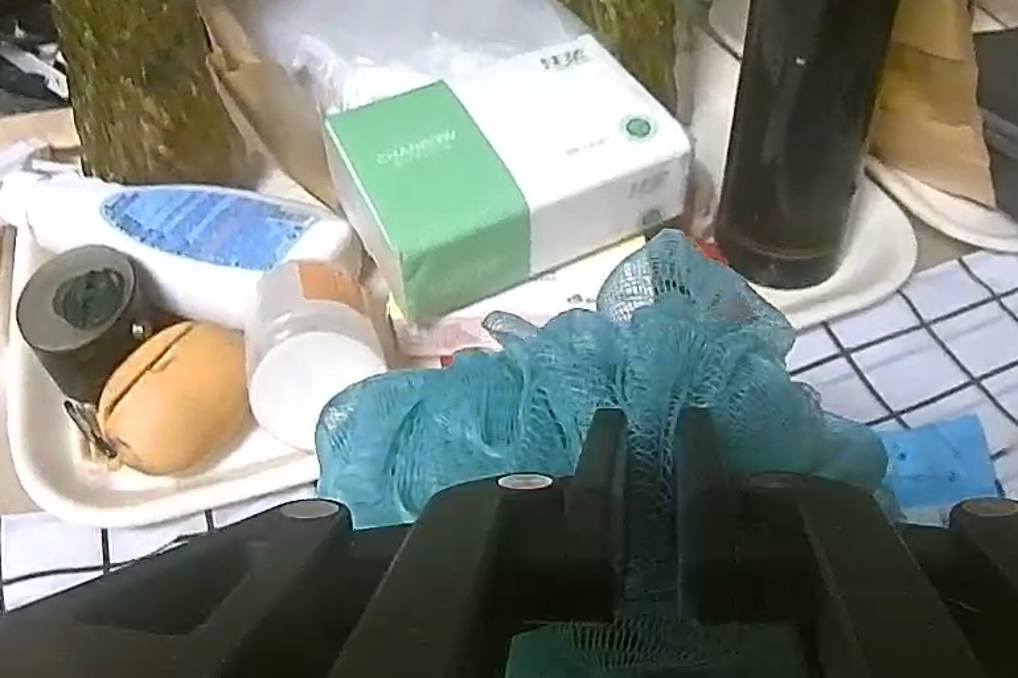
Can u tell how long the tissue box @ x=491, y=177 is
Give it in m. Answer: 0.135 meters
The tissue box @ x=491, y=177 to the white tray @ x=961, y=218, how far (m)? Answer: 0.260 meters
Please report the distance between the lens and the white tray @ x=961, y=218. Give it in m. Answer: 0.506 meters
Compute the depth of the tissue box @ x=491, y=177 in camera coordinates. Give it in m. Answer: 0.381 meters
